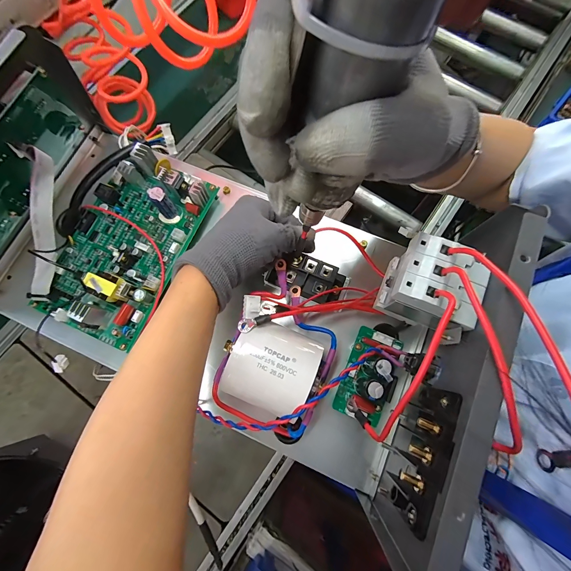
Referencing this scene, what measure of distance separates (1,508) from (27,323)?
27.2 cm

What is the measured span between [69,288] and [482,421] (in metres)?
0.383

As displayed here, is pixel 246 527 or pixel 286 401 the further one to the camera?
pixel 246 527

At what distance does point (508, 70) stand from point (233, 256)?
1096mm

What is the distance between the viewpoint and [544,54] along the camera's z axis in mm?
817

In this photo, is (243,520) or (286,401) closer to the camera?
(286,401)

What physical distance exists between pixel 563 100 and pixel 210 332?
102.6 cm

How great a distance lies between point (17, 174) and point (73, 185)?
0.056 m

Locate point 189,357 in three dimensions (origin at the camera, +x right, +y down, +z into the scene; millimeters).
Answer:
(-63, 47, 188)

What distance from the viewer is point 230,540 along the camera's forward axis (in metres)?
0.552

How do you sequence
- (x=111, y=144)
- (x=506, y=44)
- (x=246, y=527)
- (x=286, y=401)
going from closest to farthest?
(x=286, y=401), (x=111, y=144), (x=246, y=527), (x=506, y=44)

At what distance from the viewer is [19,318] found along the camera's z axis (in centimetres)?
32.7

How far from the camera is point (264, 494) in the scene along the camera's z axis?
22.98 inches

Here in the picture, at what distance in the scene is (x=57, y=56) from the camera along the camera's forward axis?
0.892ft

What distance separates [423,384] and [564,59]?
3.490 ft

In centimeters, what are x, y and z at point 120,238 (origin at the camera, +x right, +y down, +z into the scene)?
(-18.7, -5.3, 32.4)

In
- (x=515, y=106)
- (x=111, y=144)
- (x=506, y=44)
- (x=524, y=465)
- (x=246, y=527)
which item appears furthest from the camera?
(x=506, y=44)

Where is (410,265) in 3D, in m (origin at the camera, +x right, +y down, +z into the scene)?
(0.095, -0.015, 0.217)

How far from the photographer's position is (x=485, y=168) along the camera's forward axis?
268mm

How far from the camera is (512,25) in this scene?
86.7cm

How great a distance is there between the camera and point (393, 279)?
0.885 feet

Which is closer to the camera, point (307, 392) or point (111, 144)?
point (307, 392)

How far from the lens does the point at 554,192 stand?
234 mm
